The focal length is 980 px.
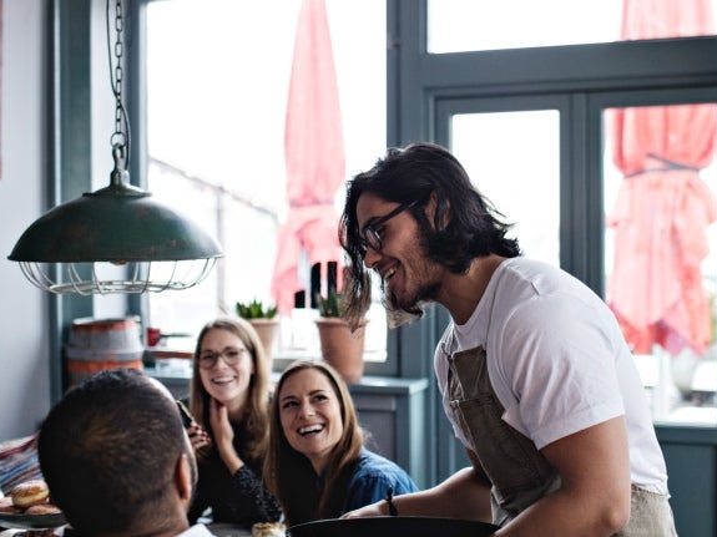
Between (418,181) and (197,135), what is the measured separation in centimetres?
279

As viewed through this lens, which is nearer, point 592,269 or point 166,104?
point 592,269

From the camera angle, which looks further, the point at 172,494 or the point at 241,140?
the point at 241,140

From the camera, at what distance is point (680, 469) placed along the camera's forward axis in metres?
3.60

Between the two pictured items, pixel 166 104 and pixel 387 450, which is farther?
pixel 166 104

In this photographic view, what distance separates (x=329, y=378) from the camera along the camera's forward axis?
2.85 m

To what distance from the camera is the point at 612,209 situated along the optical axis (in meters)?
3.72

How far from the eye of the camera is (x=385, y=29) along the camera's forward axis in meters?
3.98

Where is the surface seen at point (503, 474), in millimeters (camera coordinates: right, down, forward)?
(269, 383, 1809)

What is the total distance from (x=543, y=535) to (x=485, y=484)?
1.73 ft

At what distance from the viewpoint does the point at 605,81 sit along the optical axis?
3654 mm

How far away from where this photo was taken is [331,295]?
3.99 metres

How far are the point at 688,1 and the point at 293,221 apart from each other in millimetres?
1793

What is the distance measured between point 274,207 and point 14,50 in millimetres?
1214

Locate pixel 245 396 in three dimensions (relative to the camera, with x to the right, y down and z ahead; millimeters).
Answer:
(-386, 437, 3338)

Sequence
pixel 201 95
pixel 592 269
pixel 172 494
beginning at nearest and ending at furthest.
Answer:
pixel 172 494 < pixel 592 269 < pixel 201 95

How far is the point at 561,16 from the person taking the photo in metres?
3.75

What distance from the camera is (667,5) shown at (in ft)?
11.8

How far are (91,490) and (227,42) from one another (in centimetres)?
325

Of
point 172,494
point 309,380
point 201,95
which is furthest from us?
point 201,95

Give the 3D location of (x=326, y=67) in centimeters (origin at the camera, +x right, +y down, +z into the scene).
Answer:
(-14, -85, 412)

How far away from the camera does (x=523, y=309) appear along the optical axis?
5.26ft

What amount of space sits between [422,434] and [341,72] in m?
1.54
